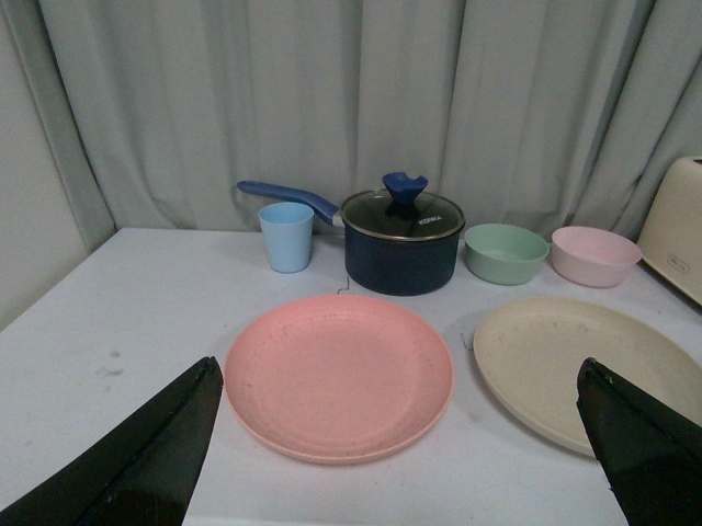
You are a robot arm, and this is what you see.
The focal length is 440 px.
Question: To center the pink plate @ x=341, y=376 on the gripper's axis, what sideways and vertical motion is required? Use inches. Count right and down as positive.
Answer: -0.7, 10.0

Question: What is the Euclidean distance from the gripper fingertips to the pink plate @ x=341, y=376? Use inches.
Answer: 14.3

